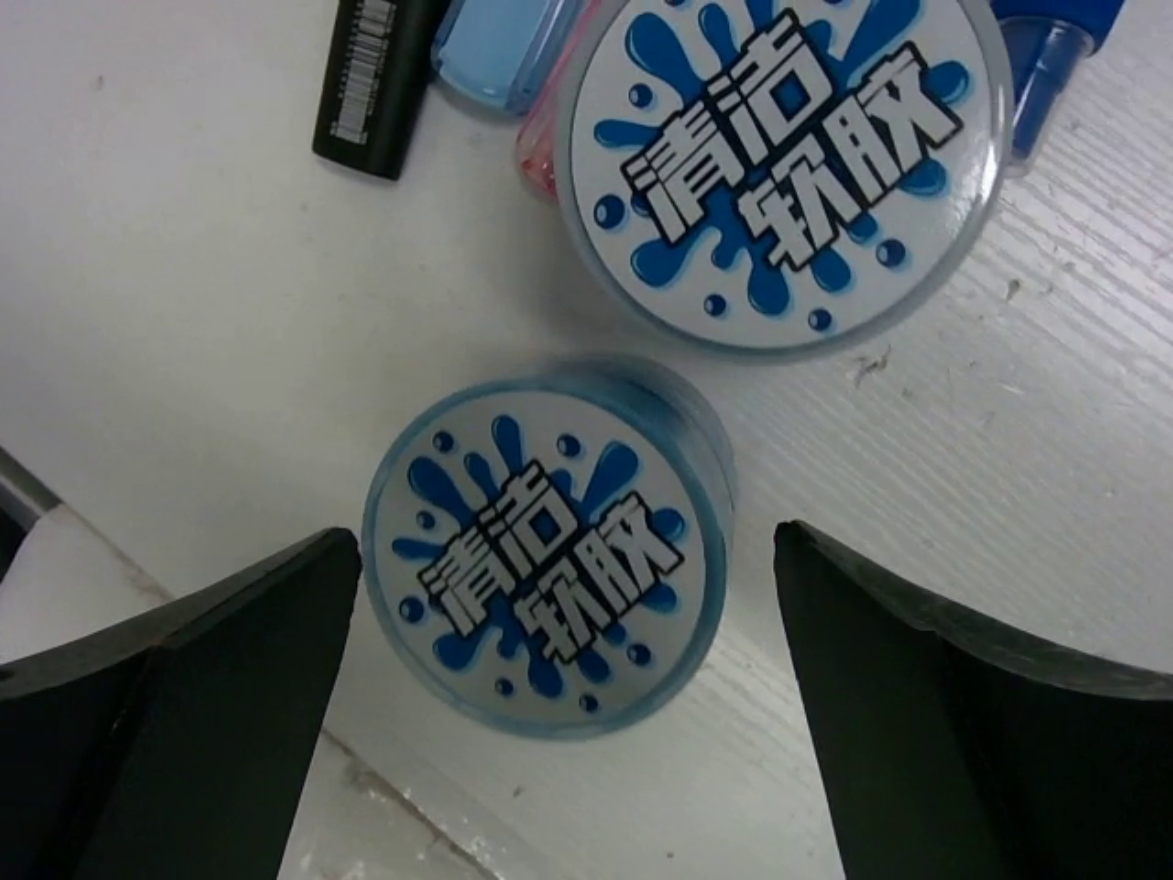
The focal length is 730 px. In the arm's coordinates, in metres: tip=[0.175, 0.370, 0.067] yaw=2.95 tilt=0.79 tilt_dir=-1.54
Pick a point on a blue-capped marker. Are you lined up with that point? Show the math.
Blue-capped marker: pixel (1052, 35)
Spot straight below the gripper: (564, 538)
Gap right in the image ≈ 0.092 m
Gap up in the image ≈ 0.095 m
Image right, in the arm's axes = (cos(yaw), sin(yaw)) = (cos(2.95), sin(2.95)) = (-0.982, 0.190)
Image up, in the arm's axes = (-sin(yaw), cos(yaw)) = (-0.190, -0.982)
Move = gap right · image right + gap up · image up = 0.092 · (-0.982, 0.190) + 0.095 · (-0.190, -0.982) = (-0.108, -0.076) m
Target = tip + move = (0.175, 0.370) + (-0.108, -0.076) = (0.067, 0.294) m
Distance to move = √((-0.108)² + (-0.076)²) = 0.132 m
Lined up (within 0.02 m)? 0.132 ≥ 0.02, so no
